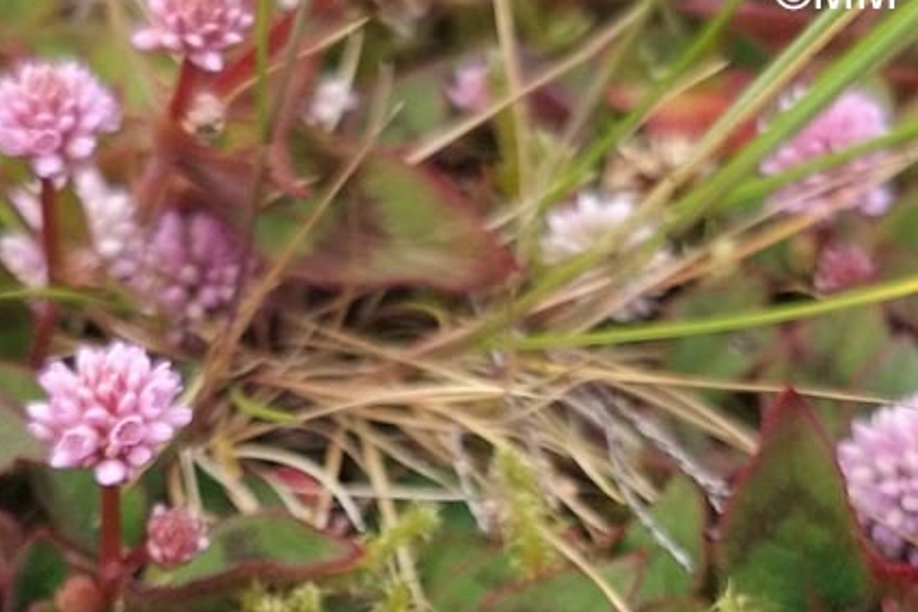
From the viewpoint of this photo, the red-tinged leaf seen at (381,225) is 7.1 inches away.
